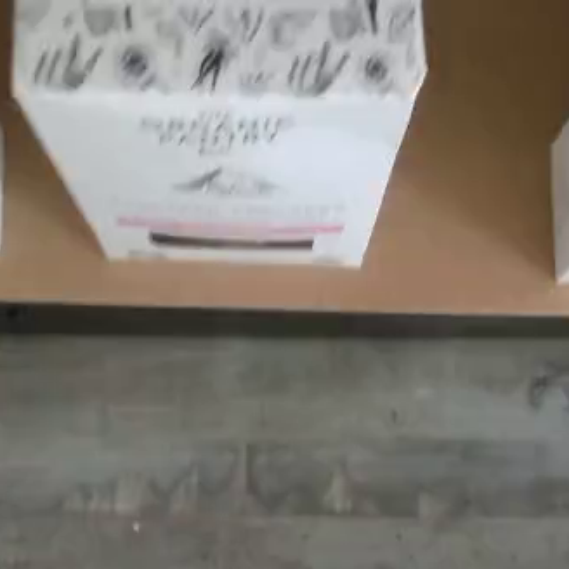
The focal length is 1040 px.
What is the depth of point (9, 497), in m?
0.545
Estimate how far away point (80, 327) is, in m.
0.550
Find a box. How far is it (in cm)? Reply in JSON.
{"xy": [228, 129], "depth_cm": 33.1}
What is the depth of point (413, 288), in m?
0.490
